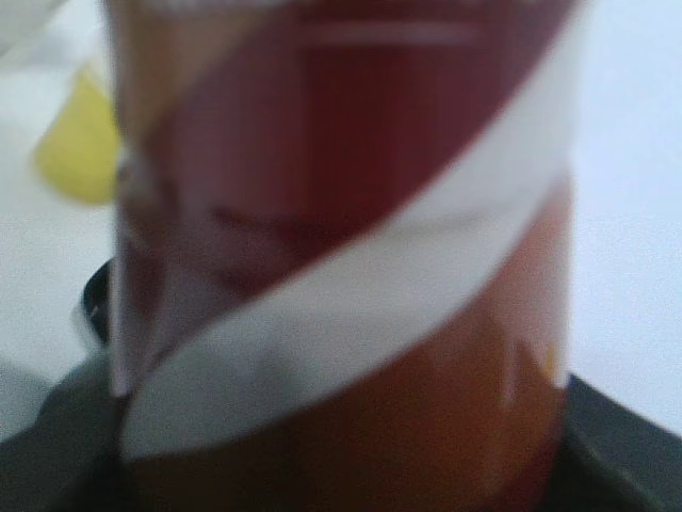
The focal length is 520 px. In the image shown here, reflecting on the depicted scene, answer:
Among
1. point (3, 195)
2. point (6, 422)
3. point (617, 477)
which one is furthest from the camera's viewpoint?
point (3, 195)

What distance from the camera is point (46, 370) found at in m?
0.24

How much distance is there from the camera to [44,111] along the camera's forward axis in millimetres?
319

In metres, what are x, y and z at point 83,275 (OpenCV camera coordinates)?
(-0.142, 0.021, 0.289)

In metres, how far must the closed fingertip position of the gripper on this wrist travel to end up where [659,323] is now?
0.28

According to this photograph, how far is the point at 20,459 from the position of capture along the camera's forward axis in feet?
0.21

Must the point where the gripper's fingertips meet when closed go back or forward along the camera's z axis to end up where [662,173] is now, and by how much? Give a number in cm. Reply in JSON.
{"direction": "forward", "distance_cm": 20.9}

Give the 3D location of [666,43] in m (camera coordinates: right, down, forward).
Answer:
(0.204, -0.122, 0.333)

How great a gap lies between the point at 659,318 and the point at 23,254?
362 mm

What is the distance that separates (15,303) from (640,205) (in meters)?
0.36

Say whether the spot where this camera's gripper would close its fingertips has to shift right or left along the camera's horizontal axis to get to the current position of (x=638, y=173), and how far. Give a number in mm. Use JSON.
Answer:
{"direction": "right", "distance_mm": 189}

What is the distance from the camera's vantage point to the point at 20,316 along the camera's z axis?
0.824 ft

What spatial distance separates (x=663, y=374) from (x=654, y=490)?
30.4 cm

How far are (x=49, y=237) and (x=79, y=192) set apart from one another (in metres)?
0.03

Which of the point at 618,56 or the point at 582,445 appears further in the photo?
the point at 618,56

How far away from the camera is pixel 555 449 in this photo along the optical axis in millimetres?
69

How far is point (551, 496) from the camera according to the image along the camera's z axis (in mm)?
70

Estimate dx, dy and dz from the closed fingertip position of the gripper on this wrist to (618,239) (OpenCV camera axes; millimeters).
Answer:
(175, -24, 212)

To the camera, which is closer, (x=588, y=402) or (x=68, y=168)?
(x=588, y=402)

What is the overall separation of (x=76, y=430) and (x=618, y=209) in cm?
34.1

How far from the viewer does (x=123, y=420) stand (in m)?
0.07

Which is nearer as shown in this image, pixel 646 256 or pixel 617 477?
pixel 617 477

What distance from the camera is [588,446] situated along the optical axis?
0.221ft

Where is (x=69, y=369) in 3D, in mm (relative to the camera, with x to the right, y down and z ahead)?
(-128, 62, 247)

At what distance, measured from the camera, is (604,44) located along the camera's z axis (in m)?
0.34

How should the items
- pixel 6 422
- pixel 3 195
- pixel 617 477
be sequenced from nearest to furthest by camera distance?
pixel 617 477, pixel 6 422, pixel 3 195

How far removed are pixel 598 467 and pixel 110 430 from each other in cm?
6.3
